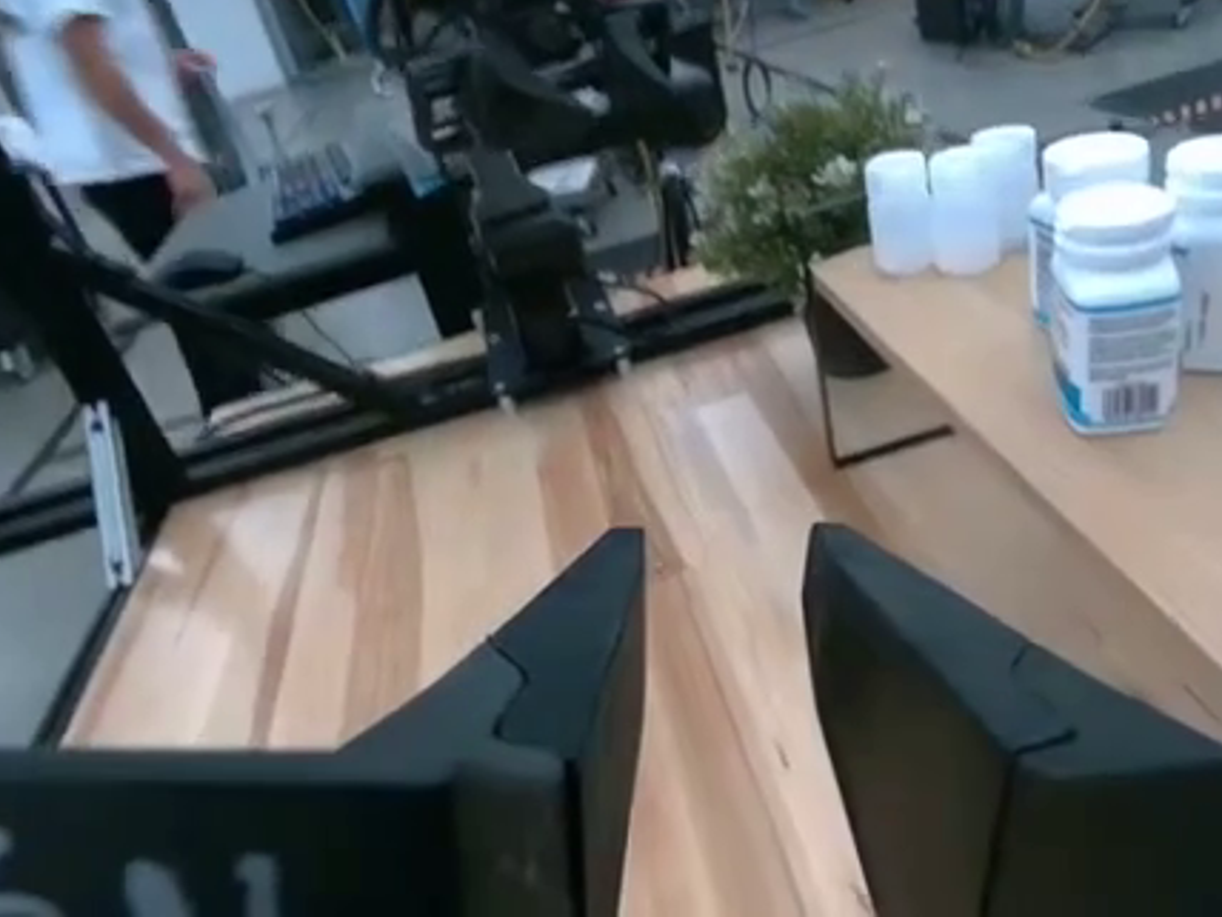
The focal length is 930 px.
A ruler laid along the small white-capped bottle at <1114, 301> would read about 0.093 metres.
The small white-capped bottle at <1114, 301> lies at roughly 0.327 metres from the camera.
